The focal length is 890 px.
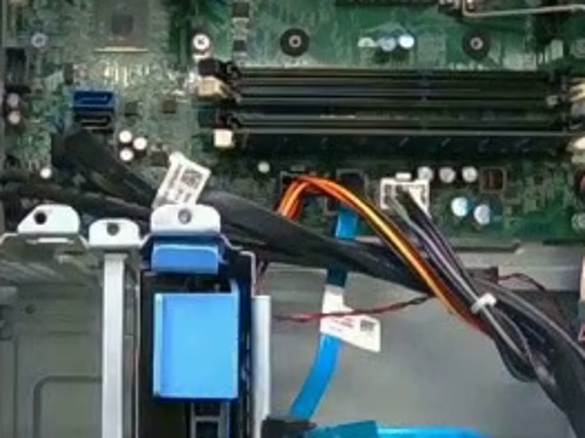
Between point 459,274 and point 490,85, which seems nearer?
point 459,274

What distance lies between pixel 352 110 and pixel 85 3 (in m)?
0.118

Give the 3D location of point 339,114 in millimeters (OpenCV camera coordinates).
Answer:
(18, -41, 368)

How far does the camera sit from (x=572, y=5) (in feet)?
1.225

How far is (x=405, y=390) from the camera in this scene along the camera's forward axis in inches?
14.98

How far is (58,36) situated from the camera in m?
0.365

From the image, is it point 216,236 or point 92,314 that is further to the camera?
point 92,314

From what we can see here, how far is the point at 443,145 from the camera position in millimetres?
359

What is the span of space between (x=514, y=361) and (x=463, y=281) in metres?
0.033

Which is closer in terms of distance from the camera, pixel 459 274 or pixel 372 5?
pixel 459 274

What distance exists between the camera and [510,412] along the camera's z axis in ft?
1.259

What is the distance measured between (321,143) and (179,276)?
5.67 inches

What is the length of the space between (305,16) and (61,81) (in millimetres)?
104

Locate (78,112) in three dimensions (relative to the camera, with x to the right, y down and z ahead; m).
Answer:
(-0.086, -0.043, 0.356)

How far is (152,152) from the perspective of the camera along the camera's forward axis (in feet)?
1.184

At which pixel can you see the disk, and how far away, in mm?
[201,339], 217 mm

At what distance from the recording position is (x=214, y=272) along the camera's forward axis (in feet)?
0.716

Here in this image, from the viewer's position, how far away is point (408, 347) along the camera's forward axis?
0.383 metres
